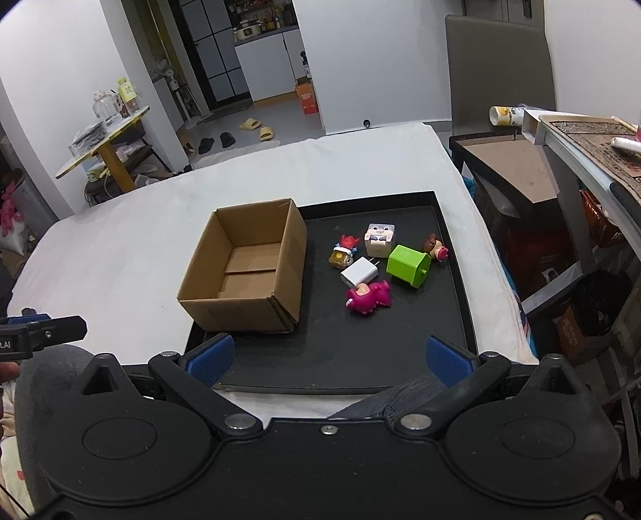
- What is the depth value of point <119, 332>?
- 48.8 centimeters.
- Can you tell how far the open empty cardboard box is from the camera?
- 50.5 centimeters.
- distance from point <399, 17> to the black tray at <360, 352>?
- 161.5 centimeters.
- How far would I have to move to get from point <145, 81> to point <378, 375> in a straight line?
- 218.9 centimeters.
